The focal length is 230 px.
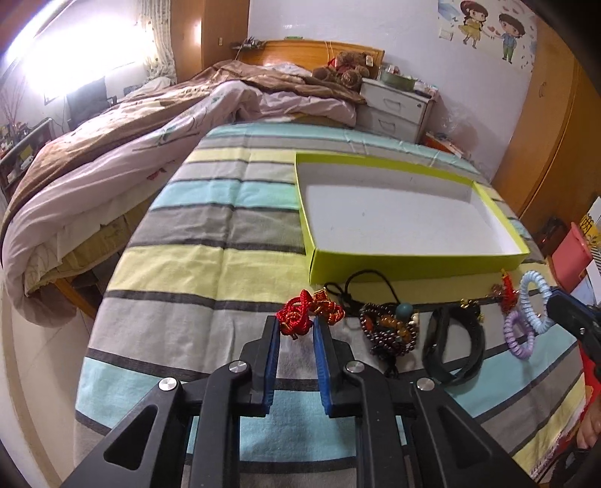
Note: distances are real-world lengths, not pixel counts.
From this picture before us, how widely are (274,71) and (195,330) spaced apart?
72.63 inches

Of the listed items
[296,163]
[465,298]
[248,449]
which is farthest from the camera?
[296,163]

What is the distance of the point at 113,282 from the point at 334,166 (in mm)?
254

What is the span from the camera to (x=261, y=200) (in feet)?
0.73

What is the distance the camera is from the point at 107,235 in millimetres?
442

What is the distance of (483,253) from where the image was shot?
0.21 meters

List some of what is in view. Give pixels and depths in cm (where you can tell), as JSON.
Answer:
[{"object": "black wristband", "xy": [455, 345], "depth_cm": 14.0}, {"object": "purple coil band", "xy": [520, 334]}, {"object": "striped bedspread", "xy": [210, 233], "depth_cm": 18.3}, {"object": "beaded bracelet", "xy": [391, 327]}, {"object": "red knotted charm", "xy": [297, 314], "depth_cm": 12.5}]

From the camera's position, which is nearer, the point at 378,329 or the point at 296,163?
the point at 378,329

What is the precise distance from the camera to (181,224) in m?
0.19

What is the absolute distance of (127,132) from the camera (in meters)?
0.48

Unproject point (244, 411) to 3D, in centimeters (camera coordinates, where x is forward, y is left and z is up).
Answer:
(6.6, 1.8, -5.1)

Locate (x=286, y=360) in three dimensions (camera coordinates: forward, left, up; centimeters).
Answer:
(13.0, 0.7, -5.8)

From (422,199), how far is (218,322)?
267mm

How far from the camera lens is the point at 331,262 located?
0.483ft

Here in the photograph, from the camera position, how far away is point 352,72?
93.5 centimetres

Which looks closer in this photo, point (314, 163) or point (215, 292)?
point (215, 292)

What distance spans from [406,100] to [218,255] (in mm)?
1301

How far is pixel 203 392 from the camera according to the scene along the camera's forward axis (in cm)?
6.9
